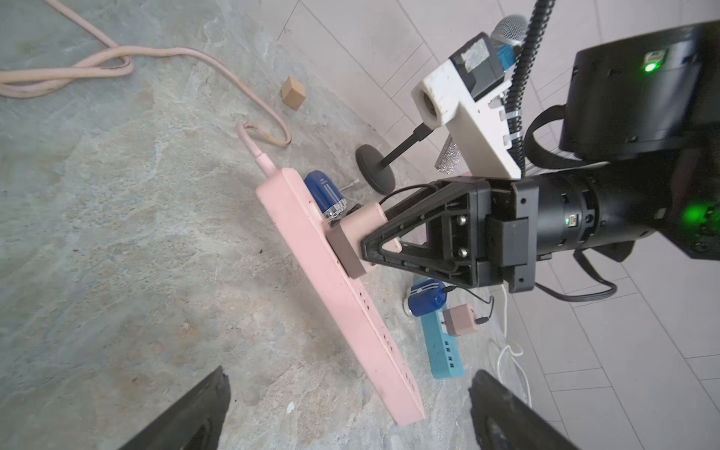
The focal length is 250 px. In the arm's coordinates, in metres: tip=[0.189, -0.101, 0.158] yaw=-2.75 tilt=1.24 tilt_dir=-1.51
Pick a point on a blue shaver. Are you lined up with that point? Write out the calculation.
Blue shaver: pixel (325, 195)
Where the gripper would land if lowered vertically: (211, 407)
Error right in the image ≈ 0.072 m
Error up in the image ≈ 0.231 m
Image right, in the arm's axes = (cos(yaw), sin(yaw)) = (cos(-2.75), sin(-2.75)) = (-0.924, -0.382)
Image up, in the arm's axes = (-sin(yaw), cos(yaw)) = (0.382, -0.924)
Move = error right × image right + error up × image up = 0.072 × (-0.924, -0.382) + 0.231 × (0.382, -0.924) = (0.022, -0.241) m
New position = tip + move = (0.189, -0.101) + (0.022, -0.241) = (0.211, -0.342) m
Distance to move = √(0.022² + (-0.241)²) = 0.242 m
Lined up (within 0.02 m)? 0.242 ≥ 0.02, so no
